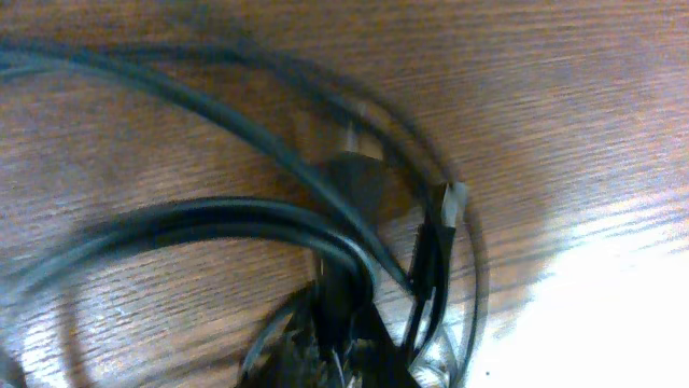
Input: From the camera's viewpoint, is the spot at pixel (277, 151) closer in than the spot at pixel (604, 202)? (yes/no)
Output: Yes.
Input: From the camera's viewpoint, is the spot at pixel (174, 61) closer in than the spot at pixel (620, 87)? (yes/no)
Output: Yes.
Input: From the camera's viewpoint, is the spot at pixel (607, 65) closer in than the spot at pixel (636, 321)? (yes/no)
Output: Yes.
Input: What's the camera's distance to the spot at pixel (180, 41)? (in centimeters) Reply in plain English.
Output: 7.2 centimeters from the camera.
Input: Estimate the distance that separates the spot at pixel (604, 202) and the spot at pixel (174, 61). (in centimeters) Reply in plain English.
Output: The distance is about 15.3 centimeters.
